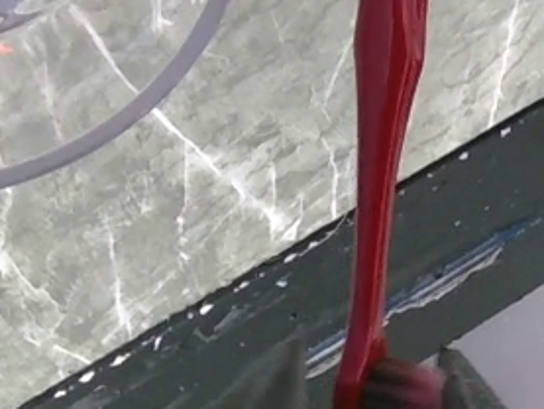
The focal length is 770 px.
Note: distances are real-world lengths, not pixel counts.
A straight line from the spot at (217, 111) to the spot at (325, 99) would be 0.039 m long.
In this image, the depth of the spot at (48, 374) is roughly 0.299 m.
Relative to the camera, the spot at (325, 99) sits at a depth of 0.272 m.
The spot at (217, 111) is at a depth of 0.259 m.
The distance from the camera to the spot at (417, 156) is 0.304 m.
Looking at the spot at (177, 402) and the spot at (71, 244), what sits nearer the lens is the spot at (71, 244).
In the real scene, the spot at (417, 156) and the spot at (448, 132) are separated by 0.016 m, point to point.
